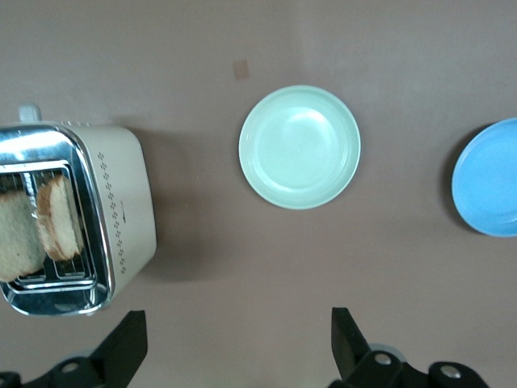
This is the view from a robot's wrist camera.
How wide does the mint-green plate near (299, 147) measure?
[A] 30.0 cm [B] 20.1 cm
B
Could you check which is nearer to the camera, the mint-green plate near (299, 147) or the beige toaster?
[A] the beige toaster [B] the mint-green plate
A
For the log: distance between the beige toaster near (121, 203) and the blue plate near (488, 179)?
[A] 59.2 cm [B] 37.4 cm
A
